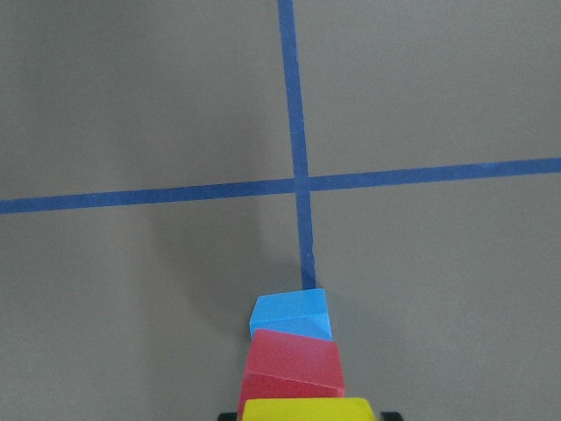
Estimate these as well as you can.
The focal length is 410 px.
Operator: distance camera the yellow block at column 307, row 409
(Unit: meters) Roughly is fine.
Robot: It's roughly 0.15 meters from the lens.
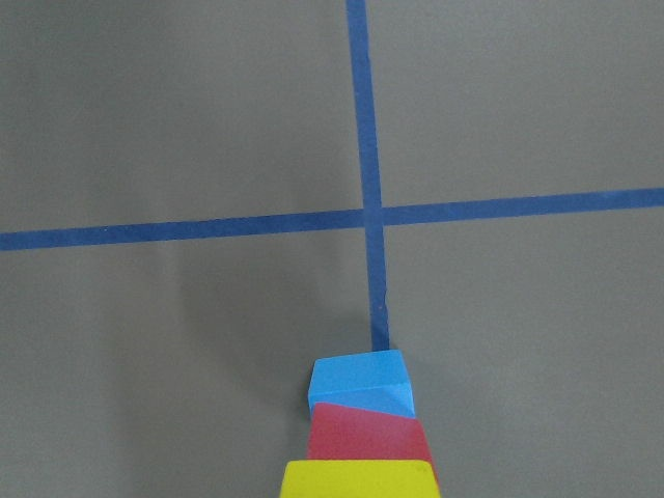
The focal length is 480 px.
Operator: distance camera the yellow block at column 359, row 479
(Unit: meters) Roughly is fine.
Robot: It's roughly 0.16 meters from the lens.
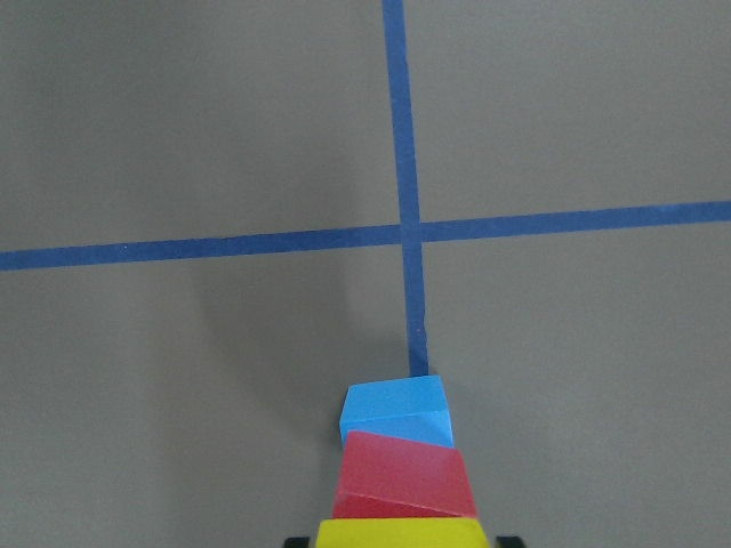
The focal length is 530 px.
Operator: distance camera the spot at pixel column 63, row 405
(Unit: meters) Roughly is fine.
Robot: It's roughly 0.29 meters from the lens.
